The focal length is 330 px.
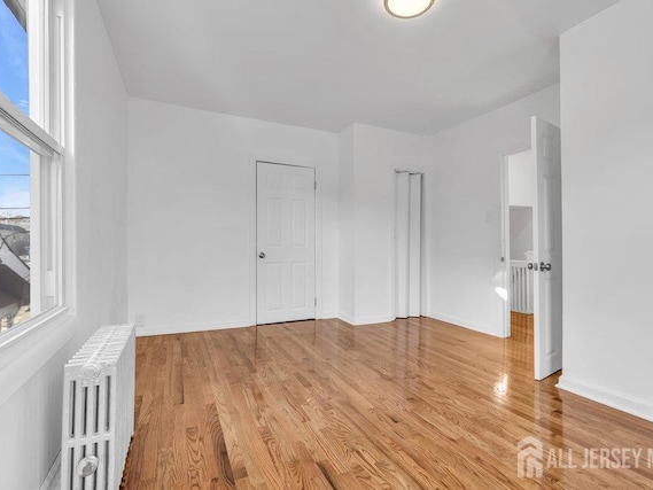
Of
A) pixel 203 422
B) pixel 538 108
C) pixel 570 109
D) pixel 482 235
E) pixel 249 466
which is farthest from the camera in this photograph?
pixel 482 235

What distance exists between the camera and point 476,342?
3.62m

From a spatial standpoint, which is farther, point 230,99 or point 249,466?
point 230,99

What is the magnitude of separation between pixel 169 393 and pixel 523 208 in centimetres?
568

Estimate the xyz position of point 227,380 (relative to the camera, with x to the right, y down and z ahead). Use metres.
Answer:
(-0.78, 1.07, 2.64)

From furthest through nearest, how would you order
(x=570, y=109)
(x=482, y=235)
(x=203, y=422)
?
(x=482, y=235) → (x=570, y=109) → (x=203, y=422)

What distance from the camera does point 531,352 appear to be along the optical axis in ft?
10.7

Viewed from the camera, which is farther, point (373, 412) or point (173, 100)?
point (173, 100)

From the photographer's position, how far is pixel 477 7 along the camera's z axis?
223 centimetres

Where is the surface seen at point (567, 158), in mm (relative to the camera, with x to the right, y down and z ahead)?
(1794, -640, 2453)

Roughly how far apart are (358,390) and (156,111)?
3.66m

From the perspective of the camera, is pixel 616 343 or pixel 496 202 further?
pixel 496 202

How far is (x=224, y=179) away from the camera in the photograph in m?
4.15

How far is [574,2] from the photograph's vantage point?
2170mm

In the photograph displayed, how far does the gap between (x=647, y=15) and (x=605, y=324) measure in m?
1.97

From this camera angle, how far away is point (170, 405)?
2.22 meters

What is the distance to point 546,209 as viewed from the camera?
270 centimetres

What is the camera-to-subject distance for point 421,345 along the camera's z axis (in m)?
3.51

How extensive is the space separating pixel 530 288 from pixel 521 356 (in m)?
2.06

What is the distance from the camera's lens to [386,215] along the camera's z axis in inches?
181

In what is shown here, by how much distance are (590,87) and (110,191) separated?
369 centimetres

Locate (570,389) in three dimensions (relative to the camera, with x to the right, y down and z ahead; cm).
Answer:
(178, 105, 239)

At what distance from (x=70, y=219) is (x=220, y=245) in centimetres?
246
